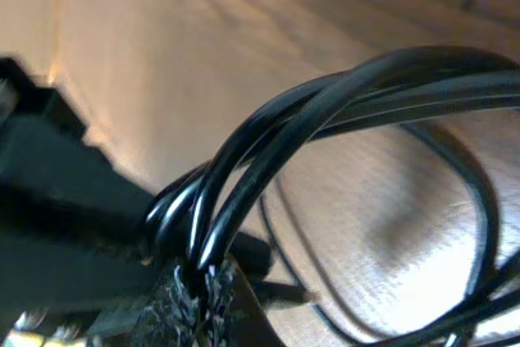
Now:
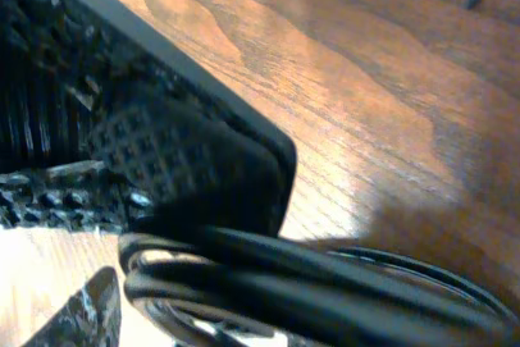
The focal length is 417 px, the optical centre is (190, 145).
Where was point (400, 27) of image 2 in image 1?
[418, 27]
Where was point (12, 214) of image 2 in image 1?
moved
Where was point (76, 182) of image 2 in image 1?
moved
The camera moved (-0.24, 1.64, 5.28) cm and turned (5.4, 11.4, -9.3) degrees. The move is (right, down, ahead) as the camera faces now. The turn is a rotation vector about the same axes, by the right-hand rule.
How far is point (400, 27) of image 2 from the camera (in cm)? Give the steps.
Same point in image 1: (418, 27)
Lens distortion: small
With the camera's turn undone = (418, 27) rotated by (-5.4, -11.4, 9.3) degrees = (328, 104)
Shift in y = 104 − 27 = 77 px
Pixels from centre = 104 − 145 = -41 px
Depth = (focal length × move down − pixels from centre × move ahead) ÷ shift = (417 × 1.64 − (-41) × 5.28) ÷ 77 = (683.88 − (-216.48)) ÷ 77 = 900.36 ÷ 77 = 11.7 cm
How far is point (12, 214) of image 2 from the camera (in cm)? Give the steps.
Same point in image 1: it moved, so can't triangulate
Depth by eye ≈ 8.4 cm
